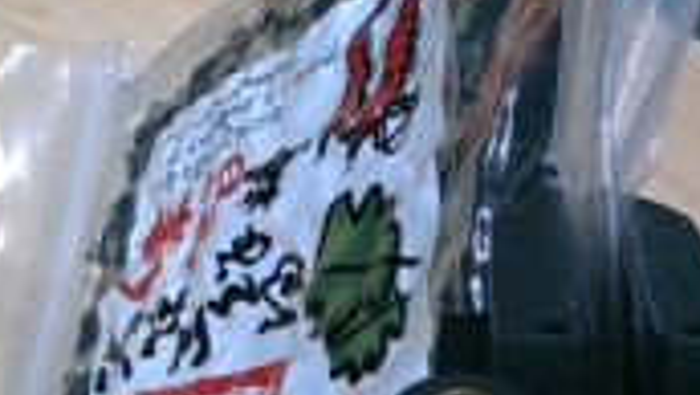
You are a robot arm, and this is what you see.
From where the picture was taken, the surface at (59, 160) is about 0.43 metres away.
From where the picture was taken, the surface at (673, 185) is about 0.44 metres away.
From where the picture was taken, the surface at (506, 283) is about 0.09 metres away.
